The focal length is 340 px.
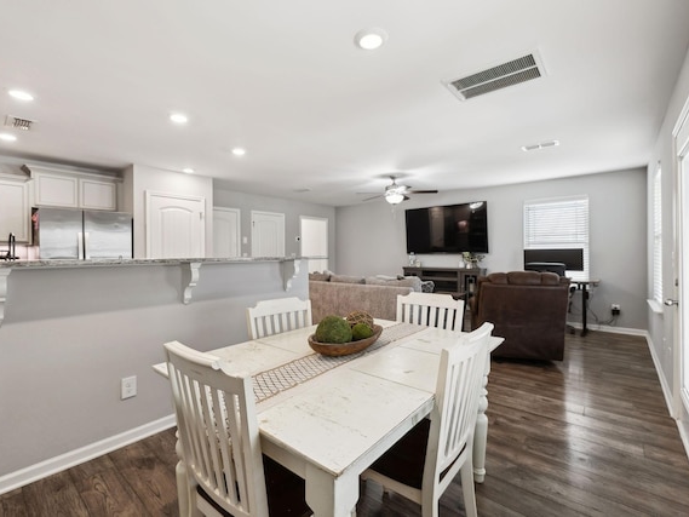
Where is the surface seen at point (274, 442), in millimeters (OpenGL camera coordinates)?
(-200, -520, -963)

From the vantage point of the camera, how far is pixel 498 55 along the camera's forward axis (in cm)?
208

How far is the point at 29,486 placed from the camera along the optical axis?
177 cm

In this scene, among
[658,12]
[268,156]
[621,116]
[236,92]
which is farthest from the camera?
[268,156]

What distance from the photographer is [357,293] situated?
15.3 feet

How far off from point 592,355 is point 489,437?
2.64 meters

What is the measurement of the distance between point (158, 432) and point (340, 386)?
1.77 metres

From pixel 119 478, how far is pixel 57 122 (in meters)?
2.92

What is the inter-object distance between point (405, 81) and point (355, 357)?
6.17ft

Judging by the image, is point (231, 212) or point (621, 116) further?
point (231, 212)

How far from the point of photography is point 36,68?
81.5 inches

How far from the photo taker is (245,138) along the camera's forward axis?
3472mm

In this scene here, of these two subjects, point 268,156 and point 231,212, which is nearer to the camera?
point 268,156

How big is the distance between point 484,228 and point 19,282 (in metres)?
6.35

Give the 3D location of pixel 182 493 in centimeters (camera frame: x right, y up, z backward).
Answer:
(-61, -87, -125)

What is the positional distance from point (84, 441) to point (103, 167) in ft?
12.1

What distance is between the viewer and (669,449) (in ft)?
7.21

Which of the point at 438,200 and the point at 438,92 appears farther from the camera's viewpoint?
the point at 438,200

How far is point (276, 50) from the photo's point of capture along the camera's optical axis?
198 cm

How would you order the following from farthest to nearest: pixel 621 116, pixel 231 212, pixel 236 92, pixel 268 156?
pixel 231 212
pixel 268 156
pixel 621 116
pixel 236 92

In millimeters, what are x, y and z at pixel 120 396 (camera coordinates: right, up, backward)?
(-1447, -889, -2156)

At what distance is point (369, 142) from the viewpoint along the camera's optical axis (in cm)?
366

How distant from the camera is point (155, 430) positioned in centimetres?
231
